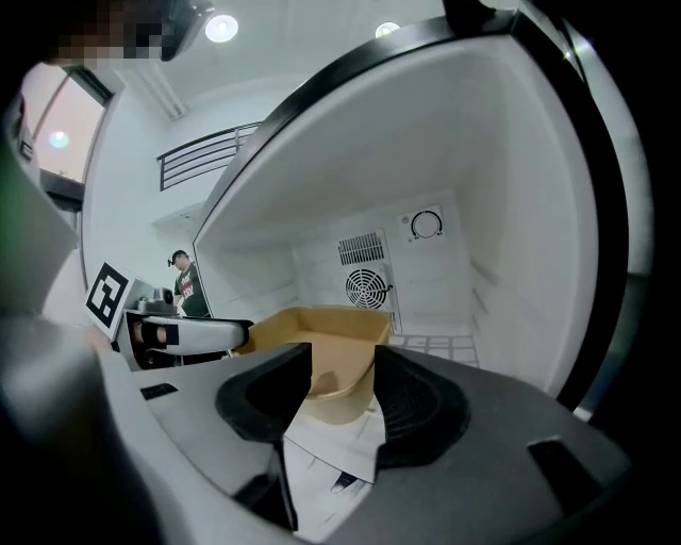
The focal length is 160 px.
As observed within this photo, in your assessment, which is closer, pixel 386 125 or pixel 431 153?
pixel 386 125

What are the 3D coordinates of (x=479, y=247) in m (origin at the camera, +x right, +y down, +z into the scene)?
(0.141, -0.022, 0.135)

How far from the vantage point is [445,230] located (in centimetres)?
20.8

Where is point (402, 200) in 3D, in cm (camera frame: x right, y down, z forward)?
(9.4, -10.5, 22.8)

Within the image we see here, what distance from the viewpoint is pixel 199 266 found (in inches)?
8.60

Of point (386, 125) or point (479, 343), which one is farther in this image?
point (479, 343)

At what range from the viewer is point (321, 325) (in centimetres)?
18.4

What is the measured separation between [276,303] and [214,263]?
14.9cm

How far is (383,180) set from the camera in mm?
148

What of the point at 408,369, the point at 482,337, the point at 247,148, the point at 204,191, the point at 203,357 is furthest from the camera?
the point at 204,191

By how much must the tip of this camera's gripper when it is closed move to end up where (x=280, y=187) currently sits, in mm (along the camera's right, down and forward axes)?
(-44, -120, 15)

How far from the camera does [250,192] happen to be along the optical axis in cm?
11.3

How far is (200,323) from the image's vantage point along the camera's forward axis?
11.3 cm

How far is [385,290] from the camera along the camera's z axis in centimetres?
27.1

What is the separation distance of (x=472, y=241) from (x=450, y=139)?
12.1cm

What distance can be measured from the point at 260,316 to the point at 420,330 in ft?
1.005

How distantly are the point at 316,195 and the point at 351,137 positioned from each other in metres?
0.085

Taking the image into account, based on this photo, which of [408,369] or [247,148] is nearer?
[408,369]

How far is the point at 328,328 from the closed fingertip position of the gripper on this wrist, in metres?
0.075

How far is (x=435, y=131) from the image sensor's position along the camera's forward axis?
0.073 m

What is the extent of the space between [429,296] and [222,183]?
0.303 metres

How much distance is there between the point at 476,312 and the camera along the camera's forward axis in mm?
169

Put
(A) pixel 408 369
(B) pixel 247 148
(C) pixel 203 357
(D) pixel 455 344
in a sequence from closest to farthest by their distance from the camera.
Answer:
(A) pixel 408 369 → (B) pixel 247 148 → (C) pixel 203 357 → (D) pixel 455 344

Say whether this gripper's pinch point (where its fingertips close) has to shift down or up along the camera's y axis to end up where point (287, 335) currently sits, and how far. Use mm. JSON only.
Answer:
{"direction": "down", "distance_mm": 28}

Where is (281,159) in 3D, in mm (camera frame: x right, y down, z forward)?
(-37, -67, 85)

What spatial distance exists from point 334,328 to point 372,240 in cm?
16.6

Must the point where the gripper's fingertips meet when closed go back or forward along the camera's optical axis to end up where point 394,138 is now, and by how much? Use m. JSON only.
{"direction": "back", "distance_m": 0.025}
